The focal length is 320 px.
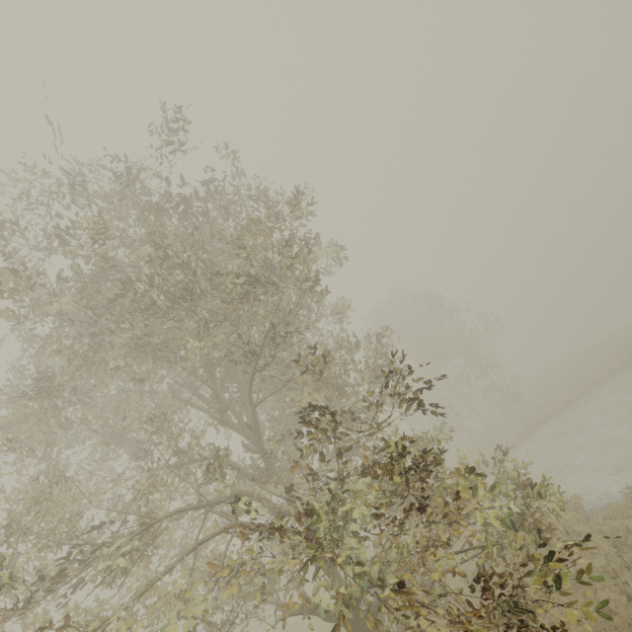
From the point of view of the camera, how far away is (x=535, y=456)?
19.7 m

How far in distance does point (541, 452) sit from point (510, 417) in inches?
535

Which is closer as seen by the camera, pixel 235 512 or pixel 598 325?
pixel 235 512

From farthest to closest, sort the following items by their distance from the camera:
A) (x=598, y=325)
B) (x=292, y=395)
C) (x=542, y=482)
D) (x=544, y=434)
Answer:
(x=598, y=325), (x=544, y=434), (x=292, y=395), (x=542, y=482)

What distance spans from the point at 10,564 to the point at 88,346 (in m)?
3.56

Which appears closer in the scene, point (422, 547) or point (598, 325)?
point (422, 547)

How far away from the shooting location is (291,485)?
5559mm

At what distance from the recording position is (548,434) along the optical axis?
70.9 ft

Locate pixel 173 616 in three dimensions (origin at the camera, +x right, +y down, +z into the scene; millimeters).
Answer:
(-2064, 4349, 4570)

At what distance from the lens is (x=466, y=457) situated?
8.28 m

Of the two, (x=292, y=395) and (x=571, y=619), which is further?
(x=292, y=395)

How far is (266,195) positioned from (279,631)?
977 inches

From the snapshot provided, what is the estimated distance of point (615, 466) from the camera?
44.0 ft

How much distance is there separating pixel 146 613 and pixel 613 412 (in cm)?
2423

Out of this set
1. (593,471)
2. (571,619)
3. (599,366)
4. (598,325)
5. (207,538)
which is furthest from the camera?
(598,325)

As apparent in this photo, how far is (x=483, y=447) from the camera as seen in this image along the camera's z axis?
2784cm

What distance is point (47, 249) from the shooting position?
20.3 ft

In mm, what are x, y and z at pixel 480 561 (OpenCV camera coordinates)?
(3394, 5066, 6523)

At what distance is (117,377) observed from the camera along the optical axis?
9789 mm

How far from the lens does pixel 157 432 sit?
22.4ft
